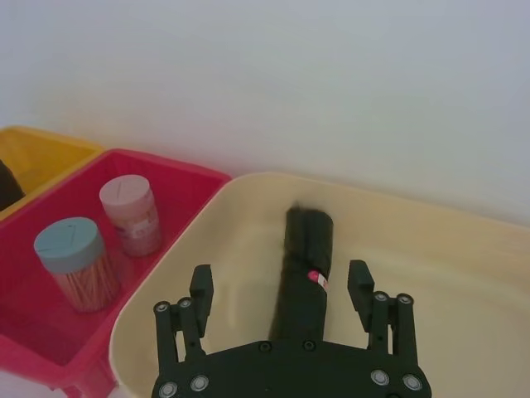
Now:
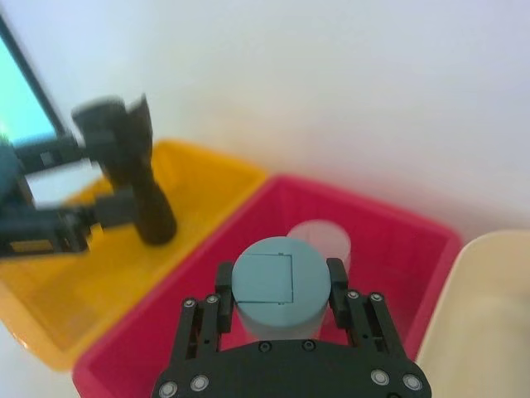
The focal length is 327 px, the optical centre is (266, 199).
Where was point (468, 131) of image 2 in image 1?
[222, 130]
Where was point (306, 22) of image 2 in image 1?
[112, 64]
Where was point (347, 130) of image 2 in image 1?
[157, 138]
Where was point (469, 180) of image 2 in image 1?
[234, 163]
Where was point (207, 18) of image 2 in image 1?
[40, 59]
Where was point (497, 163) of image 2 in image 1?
[243, 149]
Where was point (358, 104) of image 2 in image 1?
[159, 119]
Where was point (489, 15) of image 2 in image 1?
[206, 62]
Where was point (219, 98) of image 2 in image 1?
[63, 121]
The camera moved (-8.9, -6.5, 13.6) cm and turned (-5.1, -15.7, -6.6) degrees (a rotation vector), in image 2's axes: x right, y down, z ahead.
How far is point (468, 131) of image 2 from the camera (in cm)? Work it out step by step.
Same point in image 1: (222, 130)
Lens distortion: small
Without the rotation = (222, 130) rotated by (5.1, 15.7, 6.6) degrees = (322, 99)
Disparity in x = 322 - 468 = -146 px
Pixels from centre = 322 - 266 = 56 px
Depth = (focal length · move right - pixels from centre · move ahead) / disparity = (327 · (-8.9) - 56 · 13.6) / (-146) = (-2910.3 - 761.6) / (-146) = -3671.9 / (-146) = 25.2 cm
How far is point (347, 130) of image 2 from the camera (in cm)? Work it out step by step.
Same point in image 1: (157, 138)
Lens distortion: small
Without the rotation = (157, 138) rotated by (5.1, 15.7, 6.6) degrees = (258, 104)
Disparity in x = 258 - 347 = -89 px
Pixels from centre = 258 - 266 = -8 px
Depth = (focal length · move right - pixels from centre · move ahead) / disparity = (327 · (-8.9) - (-8) · 13.6) / (-89) = (-2910.3 - (-108.8)) / (-89) = -2801.5 / (-89) = 31.5 cm
